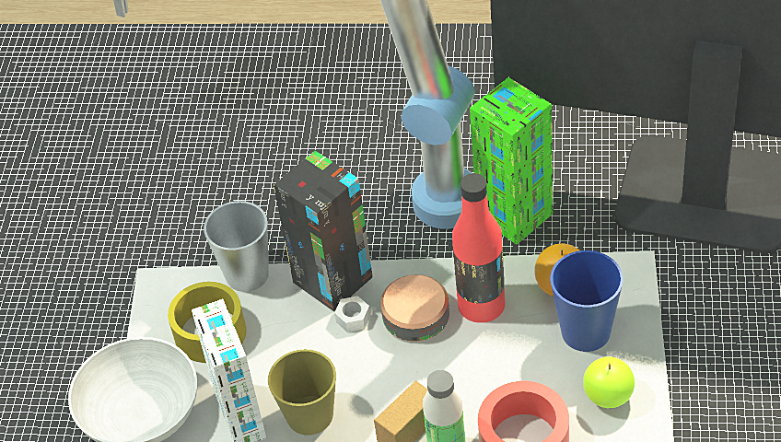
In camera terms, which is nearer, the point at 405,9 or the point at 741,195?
the point at 405,9

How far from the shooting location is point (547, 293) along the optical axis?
209.6 centimetres

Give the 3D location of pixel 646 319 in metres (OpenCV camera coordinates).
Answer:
(0.319, 0.122, 2.082)

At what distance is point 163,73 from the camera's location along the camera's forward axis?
8.011 ft

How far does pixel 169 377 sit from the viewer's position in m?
2.07

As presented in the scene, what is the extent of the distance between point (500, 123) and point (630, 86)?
0.18 meters

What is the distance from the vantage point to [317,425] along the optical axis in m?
2.00

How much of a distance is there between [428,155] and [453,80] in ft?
0.36

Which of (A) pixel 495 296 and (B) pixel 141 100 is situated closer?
(A) pixel 495 296

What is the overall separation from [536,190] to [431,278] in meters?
0.18

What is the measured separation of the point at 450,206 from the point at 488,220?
0.21 m

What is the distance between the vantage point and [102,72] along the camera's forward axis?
2.45m

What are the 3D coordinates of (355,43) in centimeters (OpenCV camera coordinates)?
(-5.1, -25.9, 244.9)

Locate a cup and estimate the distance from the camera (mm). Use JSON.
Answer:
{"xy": [586, 287], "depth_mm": 2062}

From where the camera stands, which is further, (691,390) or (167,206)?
(167,206)

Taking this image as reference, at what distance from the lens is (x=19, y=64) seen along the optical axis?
8.131ft

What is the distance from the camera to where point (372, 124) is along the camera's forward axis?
2.34 m

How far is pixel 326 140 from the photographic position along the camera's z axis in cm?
232.8
